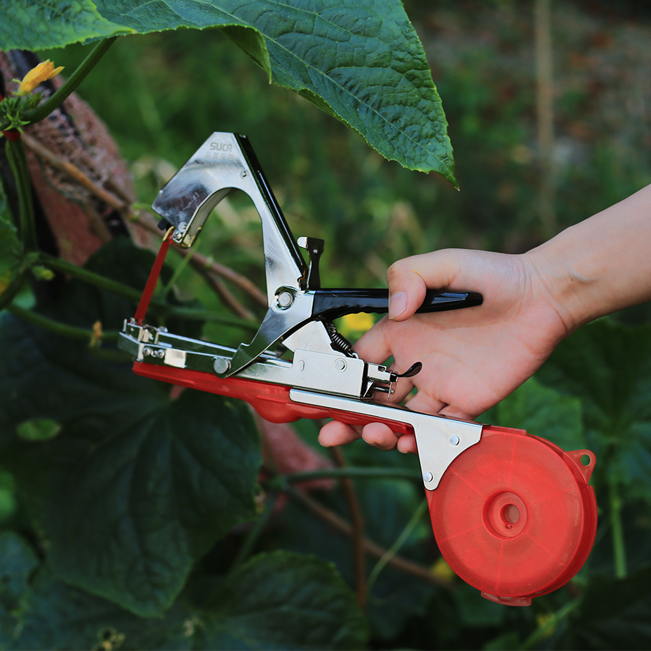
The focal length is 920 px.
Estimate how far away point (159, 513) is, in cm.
61.3
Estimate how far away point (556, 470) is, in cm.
43.7
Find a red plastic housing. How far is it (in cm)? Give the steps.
Pixel: (475, 498)
Edges: (137, 362), (589, 547)
Span in the image = √((589 − 137)² + (547 − 362)²) = 488 px
Real span ≈ 23.8 cm
Depth = focal length × real span ÷ span in the image = 920 × 23.8 ÷ 488 = 44.9 cm
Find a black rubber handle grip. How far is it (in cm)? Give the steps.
Pixel: (381, 301)
Edges: (313, 303), (482, 299)
Span in the image = √((482 − 313)² + (303 − 299)²) = 169 px
Real span ≈ 8.7 cm
Depth = focal length × real span ÷ span in the image = 920 × 8.7 ÷ 169 = 47.4 cm
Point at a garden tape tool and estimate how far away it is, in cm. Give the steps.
Pixel: (463, 461)
Edges: (154, 207), (577, 569)
Span in the image = √((577 − 154)² + (569 − 207)²) = 557 px
Real span ≈ 28.4 cm
Depth = focal length × real span ÷ span in the image = 920 × 28.4 ÷ 557 = 46.9 cm
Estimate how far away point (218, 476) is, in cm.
60.3
